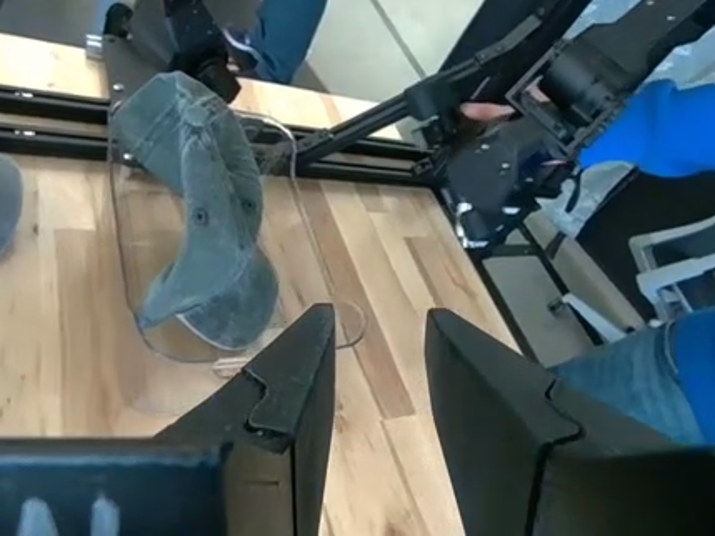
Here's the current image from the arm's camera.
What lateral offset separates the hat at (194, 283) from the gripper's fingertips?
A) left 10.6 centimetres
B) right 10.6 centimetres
A
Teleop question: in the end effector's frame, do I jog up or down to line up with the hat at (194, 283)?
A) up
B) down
B
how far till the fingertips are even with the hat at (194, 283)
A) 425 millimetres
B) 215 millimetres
B
